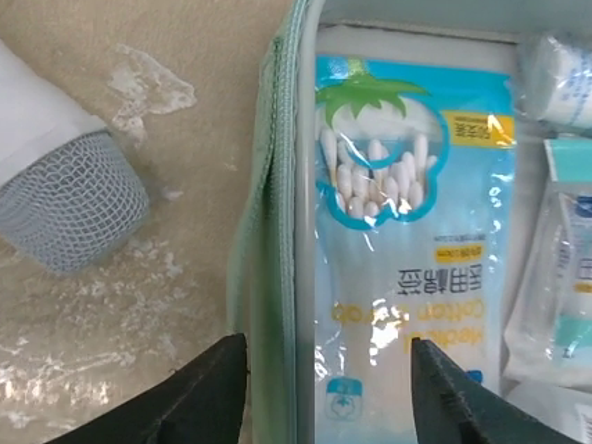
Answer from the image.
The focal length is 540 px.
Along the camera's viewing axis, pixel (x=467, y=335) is 0.212 meters out.
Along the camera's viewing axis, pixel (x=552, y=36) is 0.199 meters out.
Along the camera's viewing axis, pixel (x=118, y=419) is 0.089 meters out.
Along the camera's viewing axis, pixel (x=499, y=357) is 0.225 meters out.
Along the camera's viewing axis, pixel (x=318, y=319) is 0.200 meters out.
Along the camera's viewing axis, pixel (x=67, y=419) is 0.210 meters out.
